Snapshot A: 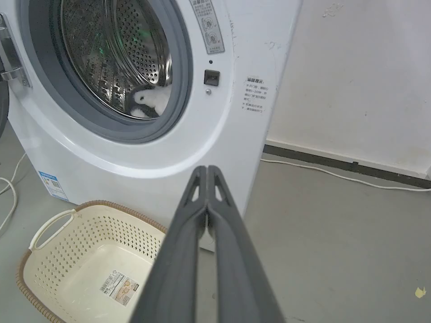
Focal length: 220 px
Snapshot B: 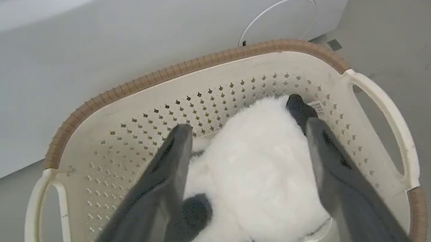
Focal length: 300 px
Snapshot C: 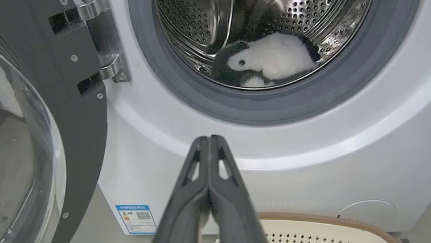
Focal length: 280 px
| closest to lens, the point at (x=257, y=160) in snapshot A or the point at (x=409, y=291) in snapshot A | point at (x=257, y=160) in snapshot A |
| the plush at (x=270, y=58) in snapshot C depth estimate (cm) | 55.2 |
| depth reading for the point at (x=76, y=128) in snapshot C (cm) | 31.9 |
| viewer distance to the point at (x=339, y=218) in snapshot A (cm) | 74.6 |
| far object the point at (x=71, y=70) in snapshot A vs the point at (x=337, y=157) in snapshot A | point at (x=337, y=157) in snapshot A |
